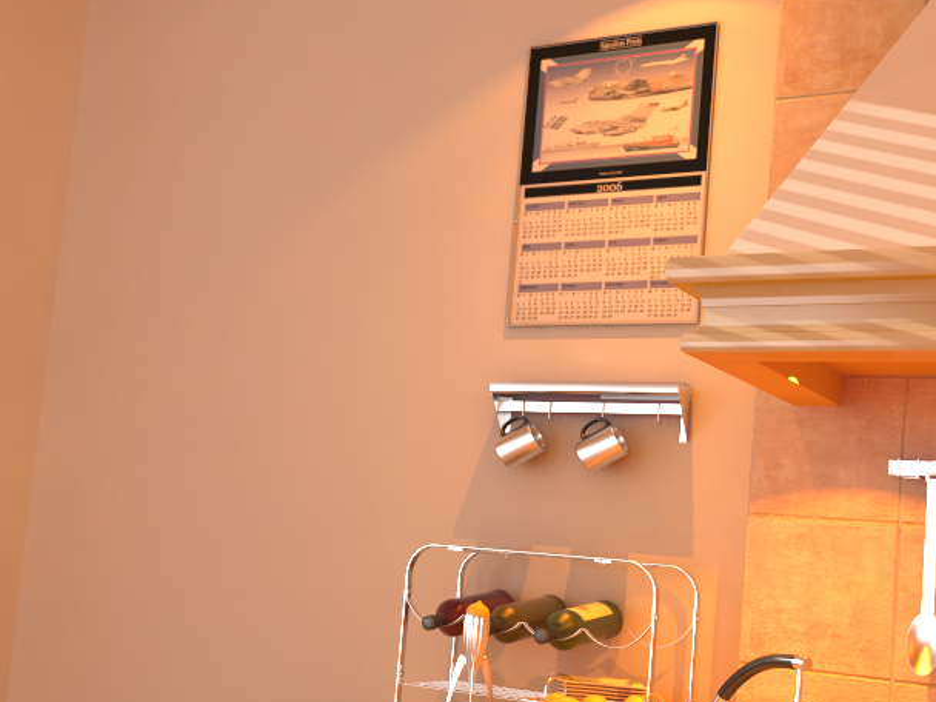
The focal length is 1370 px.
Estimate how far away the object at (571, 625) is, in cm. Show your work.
Endpoints: (534, 636), (622, 616)
True size ≈ 16.7 cm
Size in pixels = √((622 - 534)² + (636 - 616)²) = 90 px
Distance from the camera = focal length · true size / size in pixels = 1370 · 16.7 / 90 = 254.2 cm
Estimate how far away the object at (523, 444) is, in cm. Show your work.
Endpoints: (497, 454), (538, 429)
True size ≈ 9.7 cm
Size in pixels = √((538 - 497)² + (454 - 429)²) = 48 px
Distance from the camera = focal length · true size / size in pixels = 1370 · 9.7 / 48 = 276.9 cm
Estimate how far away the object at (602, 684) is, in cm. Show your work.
Endpoints: (547, 683), (646, 689)
True size ≈ 17.8 cm
Size in pixels = √((646 - 547)² + (689 - 683)²) = 99 px
Distance from the camera = focal length · true size / size in pixels = 1370 · 17.8 / 99 = 246.3 cm
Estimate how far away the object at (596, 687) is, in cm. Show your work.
Endpoints: (546, 682), (645, 692)
True size ≈ 17.9 cm
Size in pixels = √((645 - 546)² + (692 - 682)²) = 100 px
Distance from the camera = focal length · true size / size in pixels = 1370 · 17.9 / 100 = 245.2 cm
